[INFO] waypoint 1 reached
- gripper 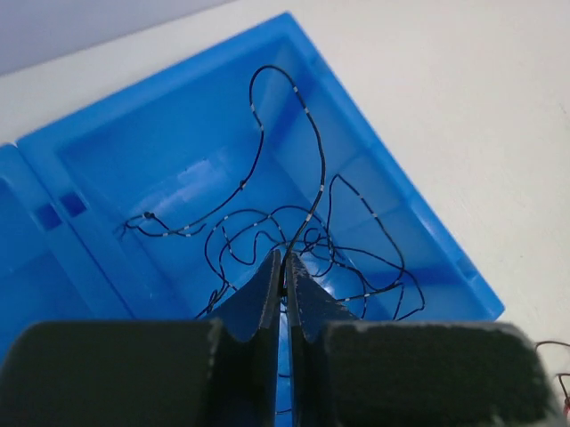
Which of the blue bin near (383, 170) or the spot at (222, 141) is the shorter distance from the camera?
the blue bin near (383, 170)
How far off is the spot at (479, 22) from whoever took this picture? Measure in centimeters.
Looks like 38.8cm.
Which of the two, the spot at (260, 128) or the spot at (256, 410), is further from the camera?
That would be the spot at (260, 128).
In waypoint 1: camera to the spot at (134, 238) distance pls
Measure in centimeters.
Maybe 24.5cm.
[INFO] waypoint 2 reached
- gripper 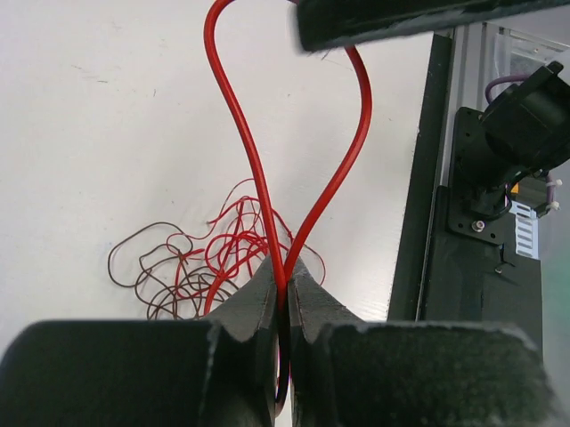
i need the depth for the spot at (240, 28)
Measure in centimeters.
Roughly 51.3cm.
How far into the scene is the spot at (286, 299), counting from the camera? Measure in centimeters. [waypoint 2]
10.7cm, roughly.
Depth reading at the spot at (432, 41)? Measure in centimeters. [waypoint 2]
55.3cm.
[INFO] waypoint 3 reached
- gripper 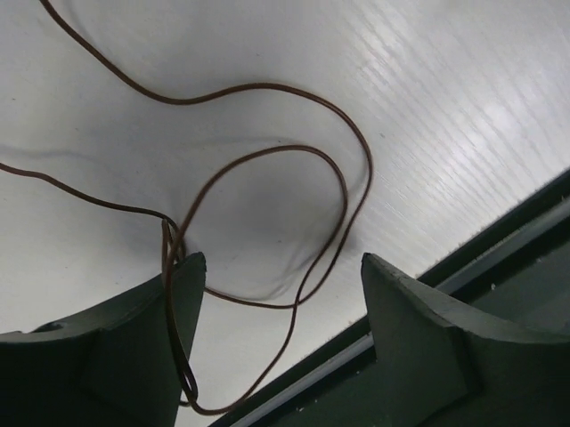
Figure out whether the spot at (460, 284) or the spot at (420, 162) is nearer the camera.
Should be the spot at (420, 162).
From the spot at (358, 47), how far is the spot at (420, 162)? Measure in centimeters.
About 5.0cm apart.
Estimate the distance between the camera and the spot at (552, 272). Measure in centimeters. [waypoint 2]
Somewhere near 40.6cm.
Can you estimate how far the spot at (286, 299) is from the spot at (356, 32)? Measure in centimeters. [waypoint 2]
7.8cm or so.
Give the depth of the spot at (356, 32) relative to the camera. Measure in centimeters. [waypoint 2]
It's 9.1cm away.
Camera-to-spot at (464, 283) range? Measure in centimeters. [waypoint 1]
Estimated at 18.7cm.
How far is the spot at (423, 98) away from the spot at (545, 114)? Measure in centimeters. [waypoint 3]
Roughly 4.8cm in a straight line.
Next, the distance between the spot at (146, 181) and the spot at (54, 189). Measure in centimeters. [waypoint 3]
3.3cm or so.
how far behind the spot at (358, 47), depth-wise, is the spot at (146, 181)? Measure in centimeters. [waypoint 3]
Something like 2.2cm.
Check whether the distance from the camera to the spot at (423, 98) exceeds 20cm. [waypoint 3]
no
